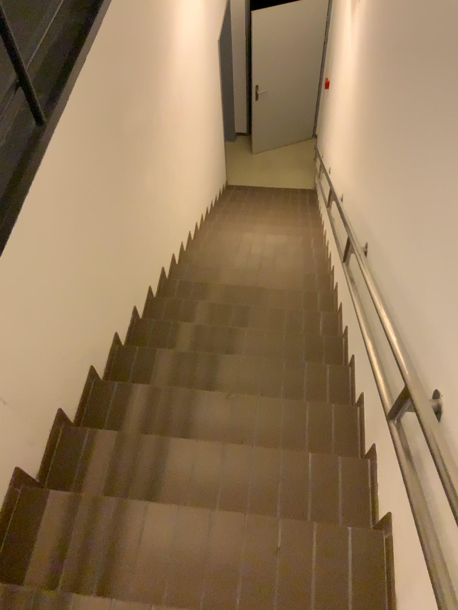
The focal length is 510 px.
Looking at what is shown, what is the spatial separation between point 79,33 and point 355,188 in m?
1.61

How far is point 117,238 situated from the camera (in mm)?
2512

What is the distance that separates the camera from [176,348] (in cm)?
269

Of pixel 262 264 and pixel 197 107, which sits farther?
pixel 197 107

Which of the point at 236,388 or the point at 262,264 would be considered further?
the point at 262,264

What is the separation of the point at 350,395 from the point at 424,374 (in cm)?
96

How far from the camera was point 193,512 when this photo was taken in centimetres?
159

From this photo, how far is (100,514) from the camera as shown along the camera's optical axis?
5.24 feet

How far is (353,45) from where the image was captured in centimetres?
335

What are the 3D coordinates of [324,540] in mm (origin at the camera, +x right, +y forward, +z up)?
(293, 1548, -735)

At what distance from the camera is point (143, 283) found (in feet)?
10.2

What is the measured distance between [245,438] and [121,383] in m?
0.66

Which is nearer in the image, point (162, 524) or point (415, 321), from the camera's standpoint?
point (415, 321)

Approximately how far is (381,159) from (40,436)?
1704 millimetres

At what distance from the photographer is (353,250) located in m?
2.57

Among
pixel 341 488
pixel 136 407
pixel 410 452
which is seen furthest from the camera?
pixel 136 407

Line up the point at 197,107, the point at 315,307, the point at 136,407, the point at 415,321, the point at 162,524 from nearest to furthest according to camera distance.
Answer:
1. the point at 415,321
2. the point at 162,524
3. the point at 136,407
4. the point at 315,307
5. the point at 197,107

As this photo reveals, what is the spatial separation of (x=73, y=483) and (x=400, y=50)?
195 centimetres

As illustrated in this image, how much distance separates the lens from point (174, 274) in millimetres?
3643

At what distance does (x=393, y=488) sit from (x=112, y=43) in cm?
207

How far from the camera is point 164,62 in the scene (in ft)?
10.3

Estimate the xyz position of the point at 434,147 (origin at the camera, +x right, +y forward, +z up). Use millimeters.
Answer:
(562, 1390, 412)

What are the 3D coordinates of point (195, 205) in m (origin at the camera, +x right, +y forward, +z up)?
(-0.29, 4.62, 0.85)
